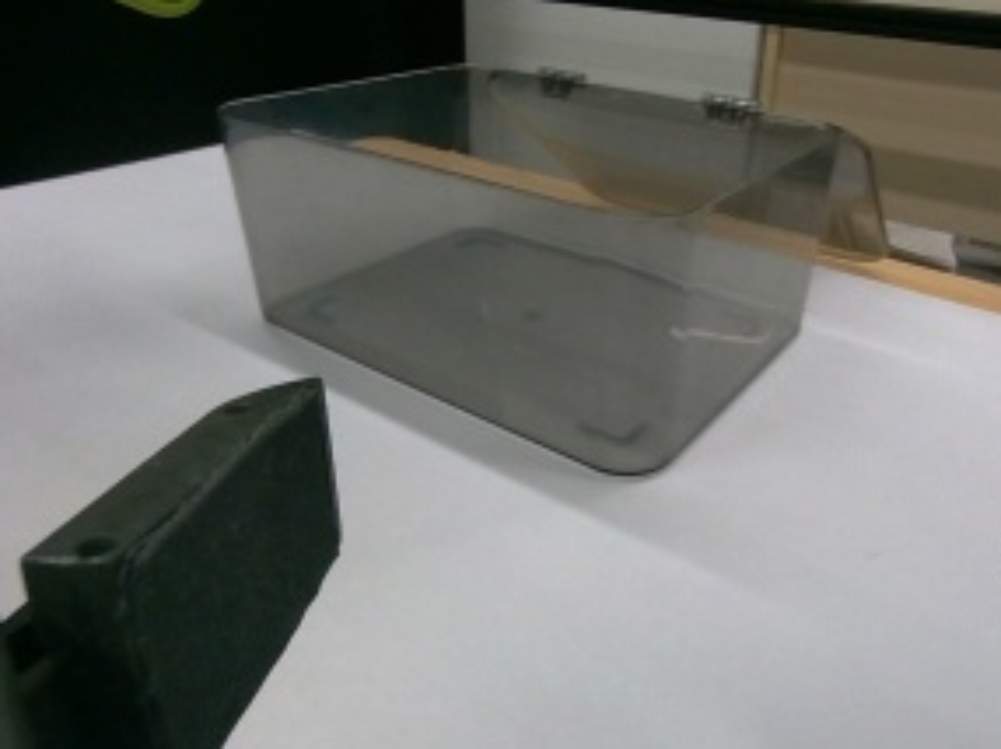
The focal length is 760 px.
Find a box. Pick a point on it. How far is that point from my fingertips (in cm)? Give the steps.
Where the fingertips would meet: at (670, 418), depth ≈ 11.2 cm
Box: at (533, 236), depth ≈ 24.3 cm
Ahead = object depth - fingertip depth = 24.3 - 11.2 = 13.1 cm
Right of the fingertips ≈ -3.3 cm
Down from the fingertips ≈ -4.8 cm
Total distance = √(ahead² + right² + down²) = √(13.1² + (-3.3)² + (-4.8)²) = 14.3 cm
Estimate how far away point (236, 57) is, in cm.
121.0
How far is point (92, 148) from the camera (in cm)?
109.6
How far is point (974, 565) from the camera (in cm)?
24.3
